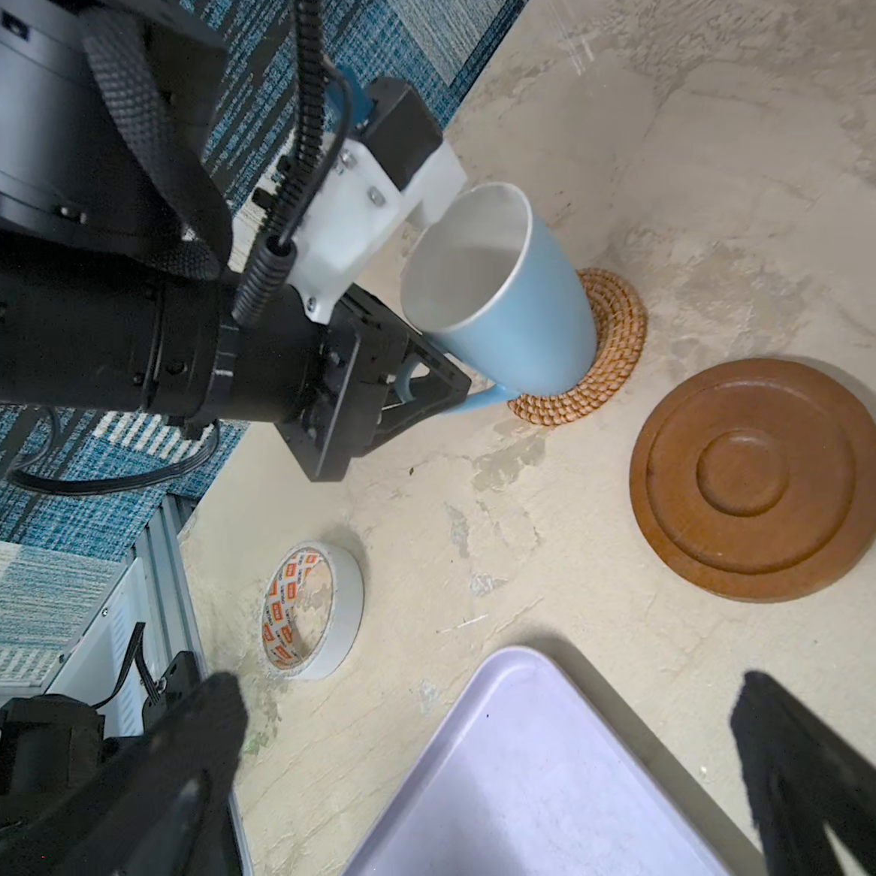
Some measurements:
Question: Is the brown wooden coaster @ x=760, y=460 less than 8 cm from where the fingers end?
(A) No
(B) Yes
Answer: A

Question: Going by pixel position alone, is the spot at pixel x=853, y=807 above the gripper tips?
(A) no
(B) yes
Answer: A

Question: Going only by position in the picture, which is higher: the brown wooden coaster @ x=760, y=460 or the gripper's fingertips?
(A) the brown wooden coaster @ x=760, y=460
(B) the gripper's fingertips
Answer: A

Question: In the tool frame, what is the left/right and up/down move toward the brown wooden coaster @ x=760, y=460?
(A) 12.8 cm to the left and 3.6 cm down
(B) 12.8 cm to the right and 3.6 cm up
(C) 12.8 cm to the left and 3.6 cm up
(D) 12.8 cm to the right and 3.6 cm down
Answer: D

